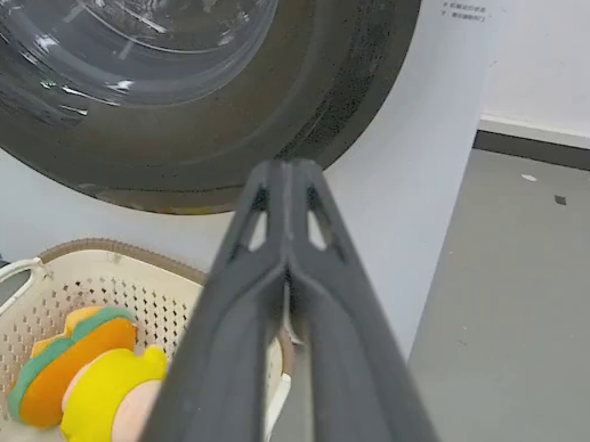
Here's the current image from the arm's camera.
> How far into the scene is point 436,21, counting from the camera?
Maybe 14.8 inches.
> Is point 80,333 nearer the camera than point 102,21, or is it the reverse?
The closer one is point 102,21.
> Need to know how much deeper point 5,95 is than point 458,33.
Point 5,95 sits 5.0 inches further back.
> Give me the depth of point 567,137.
Estimated at 37.5 inches.
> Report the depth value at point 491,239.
34.1 inches, roughly.
